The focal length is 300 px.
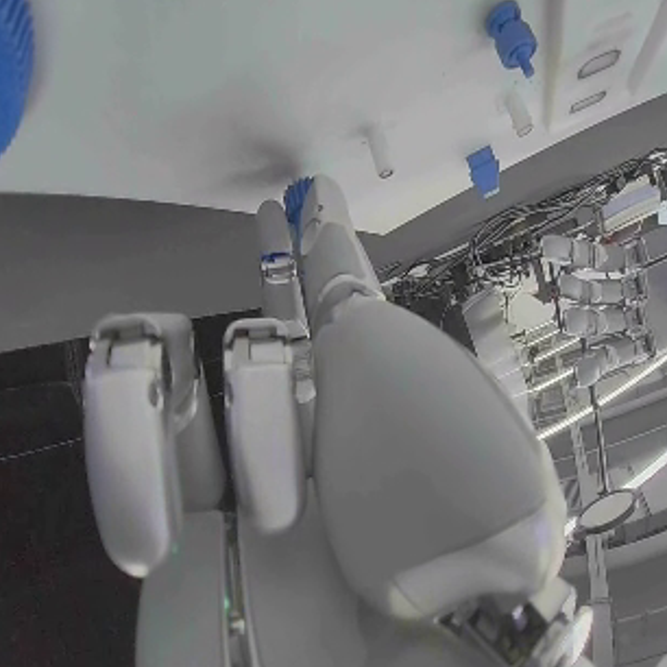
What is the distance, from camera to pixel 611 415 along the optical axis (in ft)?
10.101

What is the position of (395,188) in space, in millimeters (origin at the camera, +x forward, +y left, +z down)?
(182, -40, -77)

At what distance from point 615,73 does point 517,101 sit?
2.39 inches

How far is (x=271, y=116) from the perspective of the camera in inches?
3.64

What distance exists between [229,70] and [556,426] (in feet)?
16.386

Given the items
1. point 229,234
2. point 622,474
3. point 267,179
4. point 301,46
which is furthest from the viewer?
point 622,474

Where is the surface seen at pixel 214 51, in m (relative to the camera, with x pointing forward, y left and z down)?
(0.061, 0.035, -0.058)

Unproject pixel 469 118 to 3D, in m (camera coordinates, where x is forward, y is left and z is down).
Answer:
(0.121, -0.067, -0.088)

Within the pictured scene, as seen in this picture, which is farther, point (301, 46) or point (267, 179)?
point (267, 179)

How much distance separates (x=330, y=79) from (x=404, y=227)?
0.761 ft

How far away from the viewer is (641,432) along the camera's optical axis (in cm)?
254.3

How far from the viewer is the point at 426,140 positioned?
0.439ft

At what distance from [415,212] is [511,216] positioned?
27.8 centimetres

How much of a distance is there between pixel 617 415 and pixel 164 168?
5.252m

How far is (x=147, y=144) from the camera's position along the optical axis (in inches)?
3.25

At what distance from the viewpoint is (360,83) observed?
88 mm

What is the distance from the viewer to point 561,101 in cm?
9.9

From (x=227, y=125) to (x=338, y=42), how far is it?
44mm

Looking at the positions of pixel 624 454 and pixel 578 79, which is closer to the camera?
pixel 578 79

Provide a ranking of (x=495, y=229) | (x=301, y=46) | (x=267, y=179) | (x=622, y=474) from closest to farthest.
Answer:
(x=301, y=46)
(x=267, y=179)
(x=495, y=229)
(x=622, y=474)

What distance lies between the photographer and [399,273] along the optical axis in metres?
0.621

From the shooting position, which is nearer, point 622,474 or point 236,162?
point 236,162

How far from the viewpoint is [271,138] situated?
104 mm
